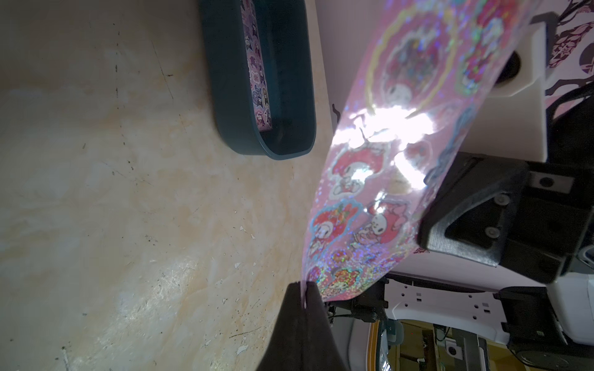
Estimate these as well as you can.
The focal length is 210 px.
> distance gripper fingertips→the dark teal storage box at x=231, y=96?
18.8 cm.
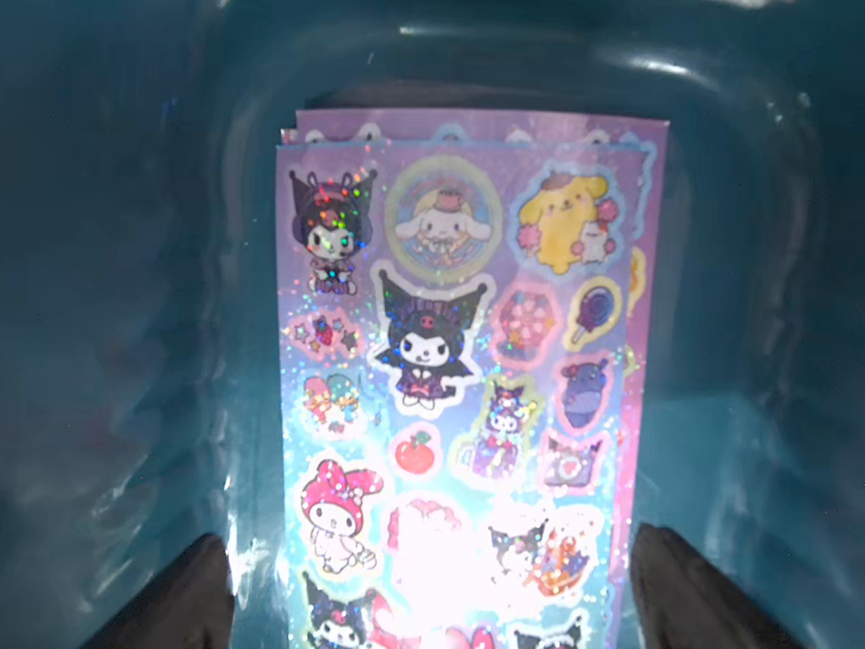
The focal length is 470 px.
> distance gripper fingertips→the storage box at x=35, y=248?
8.8 cm.
